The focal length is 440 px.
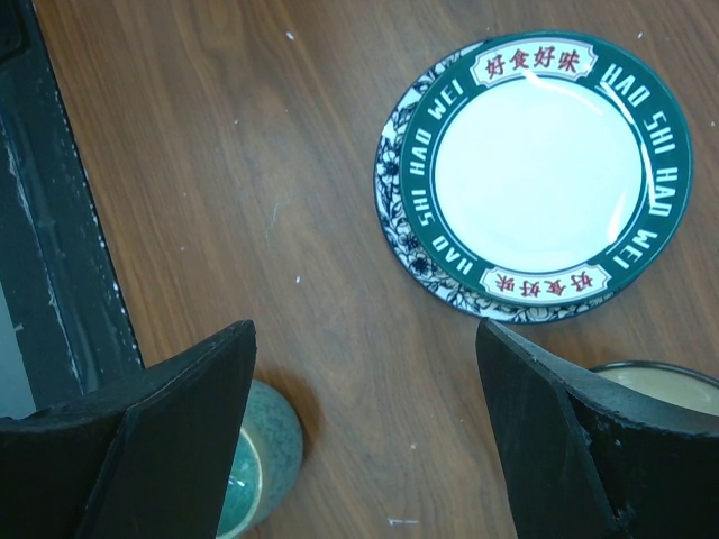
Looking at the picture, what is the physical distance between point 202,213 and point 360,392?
0.676ft

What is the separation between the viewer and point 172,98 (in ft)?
1.306

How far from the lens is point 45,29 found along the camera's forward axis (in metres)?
0.424

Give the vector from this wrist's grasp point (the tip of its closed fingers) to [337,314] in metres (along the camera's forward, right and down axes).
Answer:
(0.215, -0.024, 0.014)

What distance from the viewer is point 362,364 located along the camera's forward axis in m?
0.359

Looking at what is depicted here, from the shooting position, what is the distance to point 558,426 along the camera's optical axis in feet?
0.276

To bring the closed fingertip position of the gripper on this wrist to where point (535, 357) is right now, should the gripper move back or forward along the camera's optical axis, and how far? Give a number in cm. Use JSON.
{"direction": "back", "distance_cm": 4.5}

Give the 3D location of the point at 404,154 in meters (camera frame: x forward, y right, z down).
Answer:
(0.330, 0.027, -0.091)

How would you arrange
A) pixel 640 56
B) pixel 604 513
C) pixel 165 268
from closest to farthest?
1. pixel 604 513
2. pixel 640 56
3. pixel 165 268

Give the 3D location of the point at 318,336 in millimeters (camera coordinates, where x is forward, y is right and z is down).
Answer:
(366, -41, 49)

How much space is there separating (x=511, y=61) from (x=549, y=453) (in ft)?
1.029

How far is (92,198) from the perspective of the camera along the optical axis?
0.408m

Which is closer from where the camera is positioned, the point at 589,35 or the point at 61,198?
the point at 589,35

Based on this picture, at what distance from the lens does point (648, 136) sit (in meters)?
0.309

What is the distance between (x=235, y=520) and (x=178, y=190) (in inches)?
10.73

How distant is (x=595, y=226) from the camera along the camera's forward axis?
0.318 metres

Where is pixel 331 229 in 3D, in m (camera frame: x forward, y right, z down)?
(0.368, -0.030, -0.039)

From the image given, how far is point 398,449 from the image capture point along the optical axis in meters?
0.351

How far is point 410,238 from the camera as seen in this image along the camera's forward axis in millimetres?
338

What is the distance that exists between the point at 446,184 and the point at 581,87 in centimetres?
12.1

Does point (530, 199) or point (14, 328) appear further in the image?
point (14, 328)

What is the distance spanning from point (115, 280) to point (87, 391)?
10.3cm

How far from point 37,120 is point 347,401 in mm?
394

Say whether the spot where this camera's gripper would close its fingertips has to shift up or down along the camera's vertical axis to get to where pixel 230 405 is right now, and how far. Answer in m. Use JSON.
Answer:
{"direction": "down", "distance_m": 0.018}

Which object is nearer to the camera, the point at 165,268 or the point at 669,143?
the point at 669,143

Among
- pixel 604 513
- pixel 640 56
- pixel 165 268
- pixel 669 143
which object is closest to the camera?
pixel 604 513

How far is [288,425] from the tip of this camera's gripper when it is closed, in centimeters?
20.4
